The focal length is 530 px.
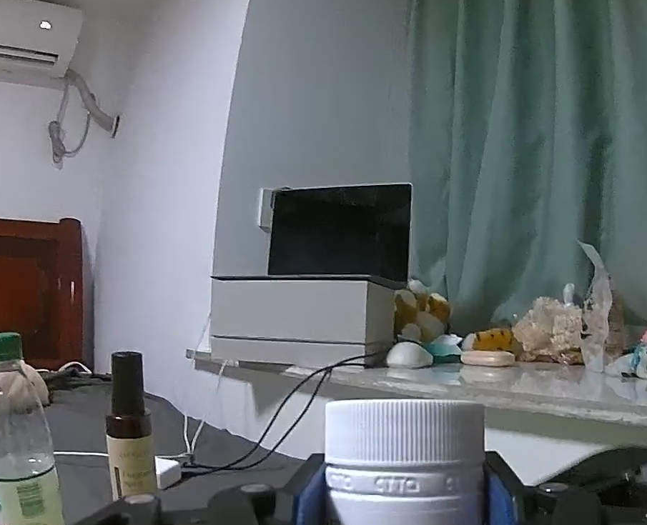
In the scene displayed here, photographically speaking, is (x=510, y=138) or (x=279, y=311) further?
(x=510, y=138)

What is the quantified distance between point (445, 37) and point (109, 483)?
1432mm

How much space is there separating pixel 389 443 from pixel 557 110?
1249mm

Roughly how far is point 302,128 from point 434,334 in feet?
1.971

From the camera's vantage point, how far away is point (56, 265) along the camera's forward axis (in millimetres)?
1890

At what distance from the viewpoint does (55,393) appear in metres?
1.295

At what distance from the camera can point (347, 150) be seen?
1.378 metres

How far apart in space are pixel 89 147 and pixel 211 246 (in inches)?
50.12

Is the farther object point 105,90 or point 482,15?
point 105,90

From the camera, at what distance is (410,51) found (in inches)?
61.04

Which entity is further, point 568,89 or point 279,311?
point 568,89

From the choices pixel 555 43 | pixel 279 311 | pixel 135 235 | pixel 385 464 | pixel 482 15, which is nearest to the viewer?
pixel 385 464

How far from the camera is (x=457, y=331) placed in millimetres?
1310

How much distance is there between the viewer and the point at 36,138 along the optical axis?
193.4 cm

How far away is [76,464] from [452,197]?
1.099m

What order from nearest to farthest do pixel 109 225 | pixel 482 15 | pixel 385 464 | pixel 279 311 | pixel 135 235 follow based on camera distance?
pixel 385 464 → pixel 279 311 → pixel 482 15 → pixel 135 235 → pixel 109 225

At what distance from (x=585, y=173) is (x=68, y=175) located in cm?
189.9

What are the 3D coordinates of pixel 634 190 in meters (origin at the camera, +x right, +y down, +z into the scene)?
(0.669, -0.179, 1.018)

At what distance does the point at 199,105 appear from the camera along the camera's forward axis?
1348 millimetres

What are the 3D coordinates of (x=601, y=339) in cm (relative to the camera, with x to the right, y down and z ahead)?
(46.3, 12.2, 79.7)

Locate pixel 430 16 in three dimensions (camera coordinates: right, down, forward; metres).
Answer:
(0.303, -0.785, 1.526)

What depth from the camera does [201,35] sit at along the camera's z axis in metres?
1.433

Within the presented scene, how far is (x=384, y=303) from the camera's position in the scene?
0.878 m
